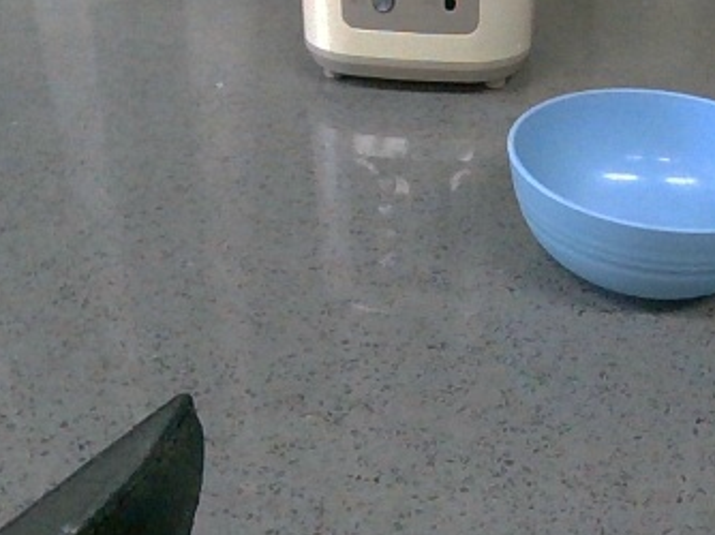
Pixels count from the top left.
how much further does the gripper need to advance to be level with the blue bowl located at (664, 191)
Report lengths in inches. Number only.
12.4
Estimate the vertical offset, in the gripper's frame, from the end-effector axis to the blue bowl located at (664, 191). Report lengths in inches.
4.9 down
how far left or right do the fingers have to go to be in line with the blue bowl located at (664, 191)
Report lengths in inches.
3.6 to the right
